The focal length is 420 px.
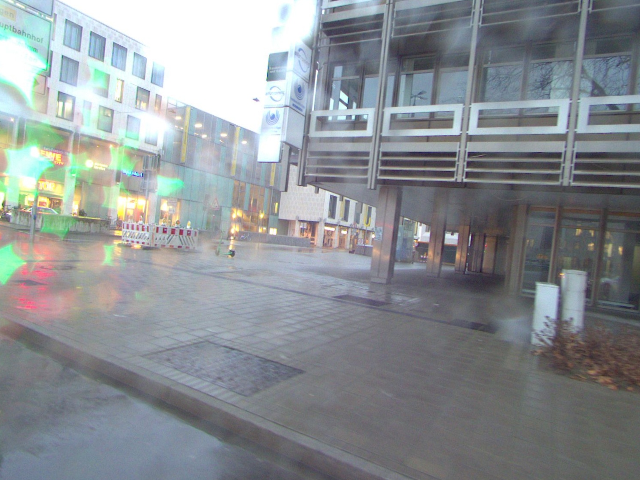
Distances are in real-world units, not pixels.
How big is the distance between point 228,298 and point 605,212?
12.0 meters

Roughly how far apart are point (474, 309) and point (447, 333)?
3675 millimetres

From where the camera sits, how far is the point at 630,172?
31.9 ft

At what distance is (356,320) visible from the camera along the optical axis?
7.54 metres

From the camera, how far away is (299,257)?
28.5 meters

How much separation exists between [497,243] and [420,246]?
2505cm

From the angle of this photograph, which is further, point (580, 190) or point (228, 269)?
point (228, 269)

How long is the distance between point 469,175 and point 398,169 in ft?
6.88

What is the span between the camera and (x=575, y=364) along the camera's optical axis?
5.62 m

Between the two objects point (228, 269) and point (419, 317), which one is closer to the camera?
point (419, 317)

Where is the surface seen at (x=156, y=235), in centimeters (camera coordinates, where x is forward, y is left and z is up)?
(1892, 731, 17)

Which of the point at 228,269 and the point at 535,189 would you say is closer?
the point at 535,189

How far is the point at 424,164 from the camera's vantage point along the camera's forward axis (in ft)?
42.6

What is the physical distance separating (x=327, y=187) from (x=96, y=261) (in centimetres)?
805

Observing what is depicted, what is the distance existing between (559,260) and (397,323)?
29.9 ft

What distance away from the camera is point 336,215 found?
257ft

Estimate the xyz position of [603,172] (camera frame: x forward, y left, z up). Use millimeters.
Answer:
(9955, -6614, 1515)

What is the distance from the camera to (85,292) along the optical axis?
7.61 m

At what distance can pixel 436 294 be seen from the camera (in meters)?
12.7

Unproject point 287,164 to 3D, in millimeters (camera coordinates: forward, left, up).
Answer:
(16082, 1210, 2743)

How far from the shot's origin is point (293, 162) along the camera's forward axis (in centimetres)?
1604

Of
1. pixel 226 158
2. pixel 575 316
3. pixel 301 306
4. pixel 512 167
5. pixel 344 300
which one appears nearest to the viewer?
pixel 575 316

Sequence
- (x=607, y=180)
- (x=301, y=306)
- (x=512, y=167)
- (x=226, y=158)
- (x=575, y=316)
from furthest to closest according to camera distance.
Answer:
1. (x=226, y=158)
2. (x=512, y=167)
3. (x=607, y=180)
4. (x=301, y=306)
5. (x=575, y=316)
